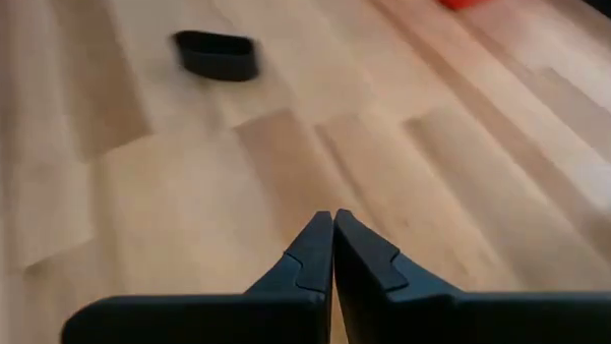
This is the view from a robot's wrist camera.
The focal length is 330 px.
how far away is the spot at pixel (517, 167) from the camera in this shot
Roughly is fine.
18 cm
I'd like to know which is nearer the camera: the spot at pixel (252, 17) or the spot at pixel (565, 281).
the spot at pixel (565, 281)
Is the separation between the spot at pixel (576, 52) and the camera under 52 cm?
yes
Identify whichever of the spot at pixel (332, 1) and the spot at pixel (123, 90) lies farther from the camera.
the spot at pixel (332, 1)
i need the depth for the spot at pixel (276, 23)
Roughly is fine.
24 cm
